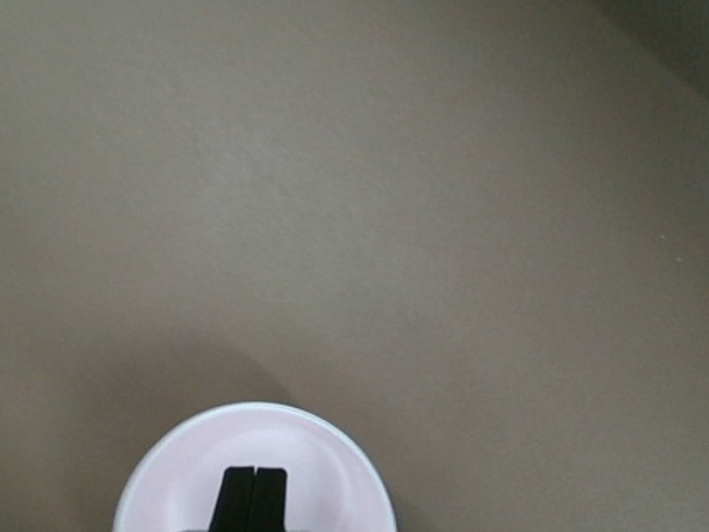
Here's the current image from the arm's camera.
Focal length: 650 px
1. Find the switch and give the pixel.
Switch not found.
2. Depth to the pink bowl at (313,462), please. Give it in cm.
31.3 cm.
